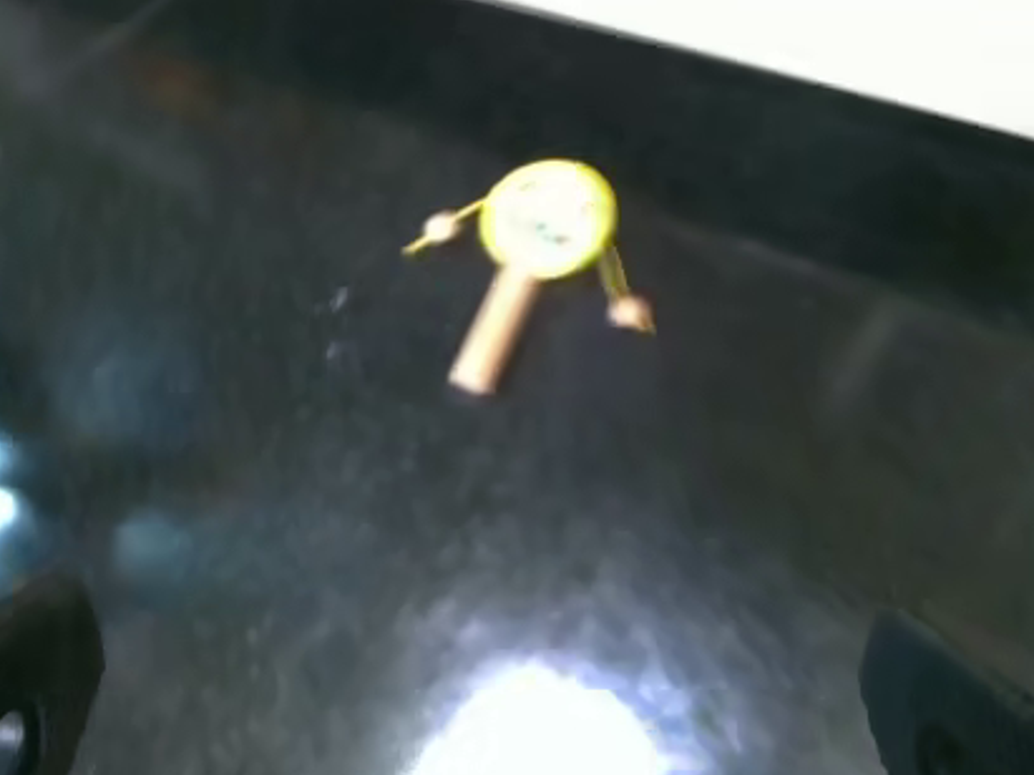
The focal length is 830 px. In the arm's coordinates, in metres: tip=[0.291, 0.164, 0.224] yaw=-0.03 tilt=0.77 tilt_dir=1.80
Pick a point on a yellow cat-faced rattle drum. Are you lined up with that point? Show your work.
Yellow cat-faced rattle drum: at (549, 212)
Spot straight below the gripper: (632, 569)
Offset right in the picture ≈ -0.033 m
Offset up in the picture ≈ 0.145 m
Picture right, in the arm's axes = (cos(yaw), sin(yaw)) = (cos(-0.03), sin(-0.03)) = (1.000, -0.030)
Picture up, in the arm's axes = (-sin(yaw), cos(yaw)) = (0.030, 1.000)
Move = offset right * picture right + offset up * picture up = -0.033 * (1.000, -0.030) + 0.145 * (0.030, 1.000) = (-0.029, 0.146) m
New position = tip + move = (0.291, 0.164) + (-0.029, 0.146) = (0.262, 0.310) m
Distance to move = sqrt((-0.029)^2 + 0.146^2) = 0.149 m
Lined up (within 0.02 m)? 0.149 >= 0.02, so no
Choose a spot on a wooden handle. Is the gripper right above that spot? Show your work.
Wooden handle: at (509, 298)
Spot straight below the gripper: (632, 569)
Offset right in the picture ≈ -0.049 m
Offset up in the picture ≈ 0.107 m
Picture right, in the arm's axes = (cos(yaw), sin(yaw)) = (cos(-0.03), sin(-0.03)) = (1.000, -0.030)
Picture up, in the arm's axes = (-sin(yaw), cos(yaw)) = (0.030, 1.000)
Move = offset right * picture right + offset up * picture up = -0.049 * (1.000, -0.030) + 0.107 * (0.030, 1.000) = (-0.046, 0.108) m
New position = tip + move = (0.291, 0.164) + (-0.046, 0.108) = (0.245, 0.272) m
Distance to move = sqrt((-0.046)^2 + 0.108^2) = 0.117 m
Lined up (within 0.02 m)? 0.117 >= 0.02, so no
